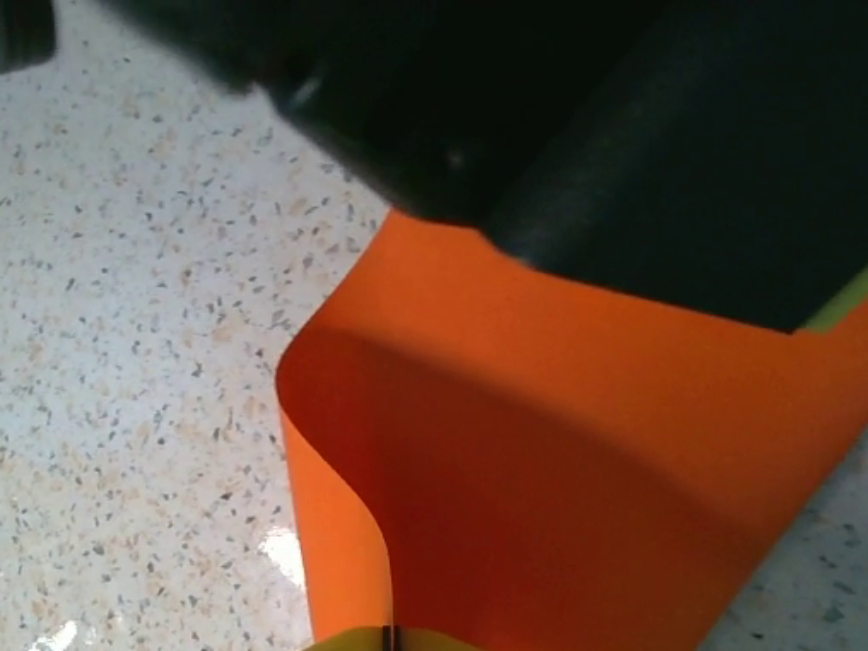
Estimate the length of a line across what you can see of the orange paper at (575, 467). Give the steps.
Actual size ≈ 10.1 cm
Edge pixels: (288, 446), (816, 485)
Size in pixels = sqrt((816 - 288)^2 + (485 - 446)^2) = 529 px
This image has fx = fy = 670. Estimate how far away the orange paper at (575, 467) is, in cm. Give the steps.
Depth = focal length * actual size / size in pixels = 670 * 10.1 / 529 = 12.8 cm
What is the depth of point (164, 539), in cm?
17.0
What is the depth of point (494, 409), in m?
0.131
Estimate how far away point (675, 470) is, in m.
0.115
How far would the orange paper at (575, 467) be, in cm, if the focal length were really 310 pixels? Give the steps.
Depth = focal length * actual size / size in pixels = 310 * 10.1 / 529 = 5.9 cm
